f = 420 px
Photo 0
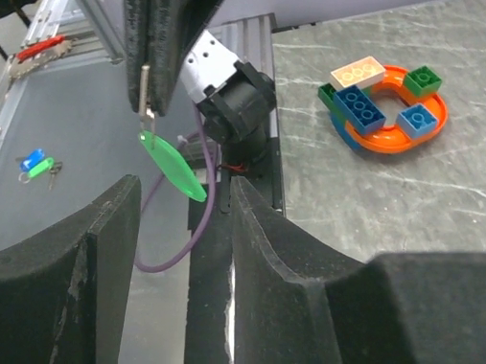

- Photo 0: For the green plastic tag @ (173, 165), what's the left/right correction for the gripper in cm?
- 0.5cm to the left
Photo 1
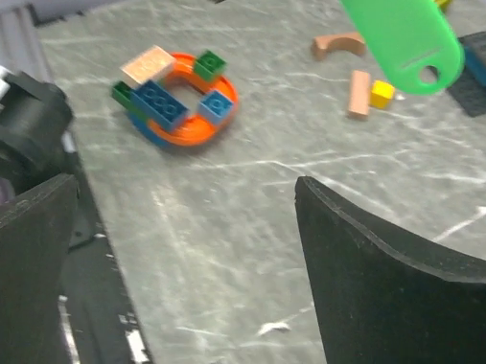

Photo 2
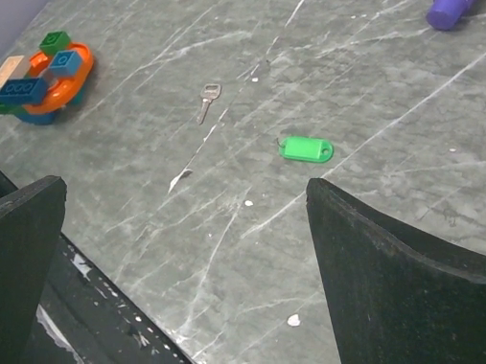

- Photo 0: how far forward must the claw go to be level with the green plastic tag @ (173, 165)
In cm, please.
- 1.5cm
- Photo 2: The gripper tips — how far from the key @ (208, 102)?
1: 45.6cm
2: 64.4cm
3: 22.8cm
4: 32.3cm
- 4: 32.3cm
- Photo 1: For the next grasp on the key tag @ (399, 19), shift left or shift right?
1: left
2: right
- 2: right
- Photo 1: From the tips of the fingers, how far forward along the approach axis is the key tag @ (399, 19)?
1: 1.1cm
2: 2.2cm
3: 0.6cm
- 2: 2.2cm
